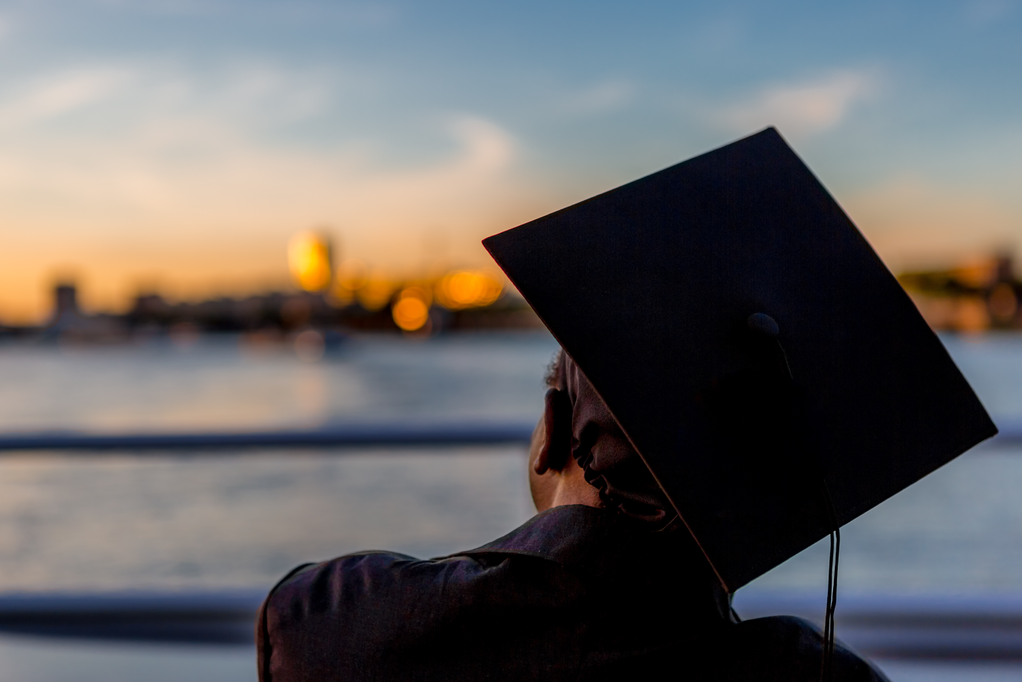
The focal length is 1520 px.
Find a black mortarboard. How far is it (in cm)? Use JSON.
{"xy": [745, 349], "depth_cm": 88.7}
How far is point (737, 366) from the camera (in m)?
0.884
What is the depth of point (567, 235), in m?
0.888
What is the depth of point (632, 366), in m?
0.874
